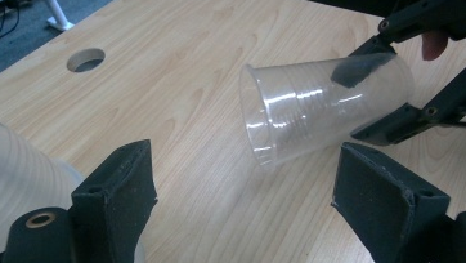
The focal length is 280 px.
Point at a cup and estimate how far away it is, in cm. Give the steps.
Pixel: (308, 101)
Endpoints: (324, 60), (332, 145)
Span in pixels = sqrt((332 - 324)^2 + (145 - 60)^2) = 85 px
True span ≈ 5.6 cm
Distance from the camera = focal length * true span / span in pixels = 280 * 5.6 / 85 = 18.4 cm
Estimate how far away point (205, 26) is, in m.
0.378
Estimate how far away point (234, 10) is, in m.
0.395
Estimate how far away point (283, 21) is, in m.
0.371
